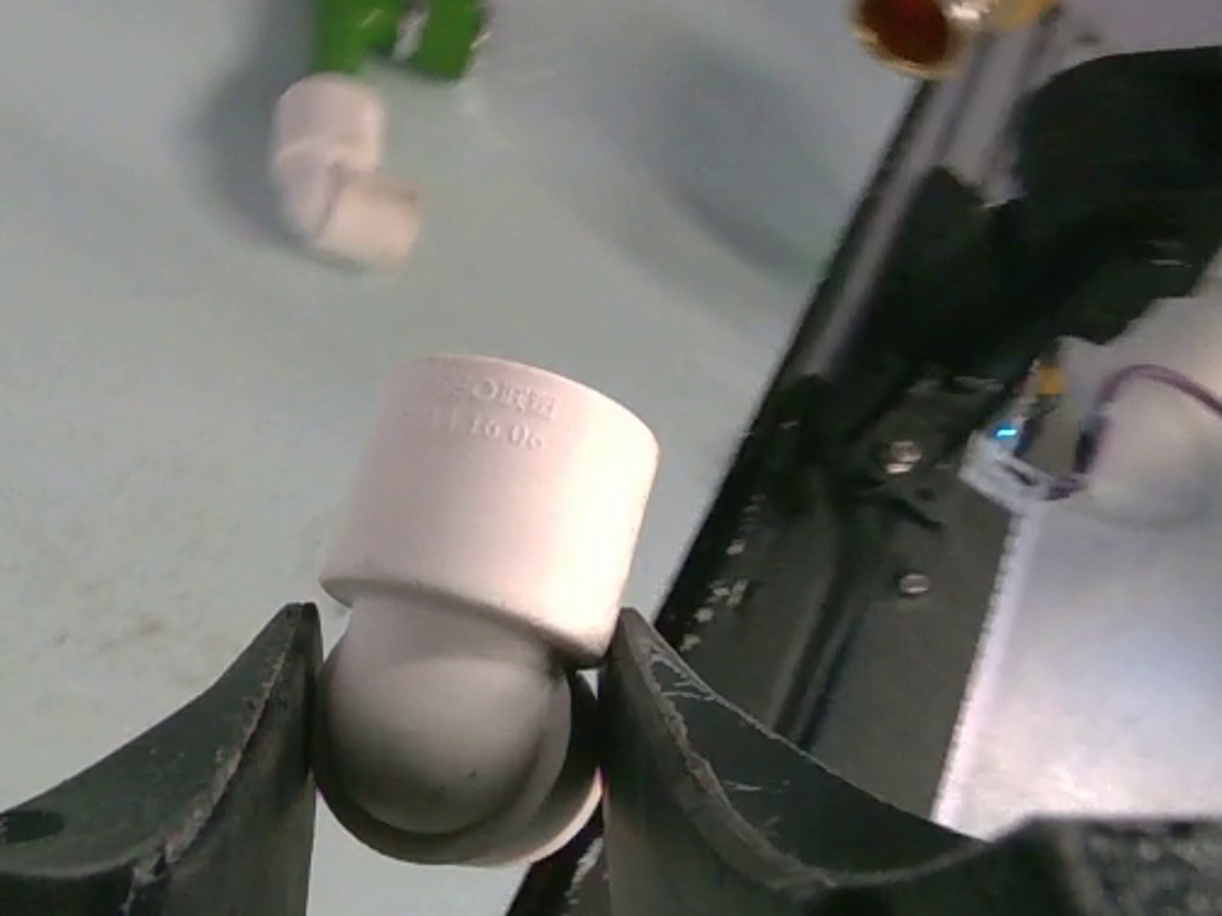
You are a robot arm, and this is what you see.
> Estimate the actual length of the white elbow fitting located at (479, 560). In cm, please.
5.8 centimetres.
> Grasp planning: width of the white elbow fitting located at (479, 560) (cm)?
3.3 centimetres.
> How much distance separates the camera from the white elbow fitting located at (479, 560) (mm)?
115 millimetres.
